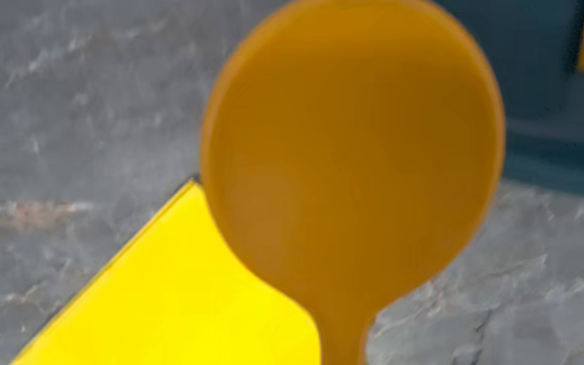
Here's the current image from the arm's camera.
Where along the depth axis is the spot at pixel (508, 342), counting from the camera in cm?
~18.9 centimetres.
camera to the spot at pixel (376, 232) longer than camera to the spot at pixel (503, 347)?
No.
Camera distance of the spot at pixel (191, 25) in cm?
~18.7 centimetres.
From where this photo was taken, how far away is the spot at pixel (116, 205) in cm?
~19.5 centimetres.
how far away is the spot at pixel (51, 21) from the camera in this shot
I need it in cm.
~19.0 centimetres.
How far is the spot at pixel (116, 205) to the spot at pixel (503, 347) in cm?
~16.2 centimetres.
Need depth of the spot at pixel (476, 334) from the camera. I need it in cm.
~18.9 centimetres.
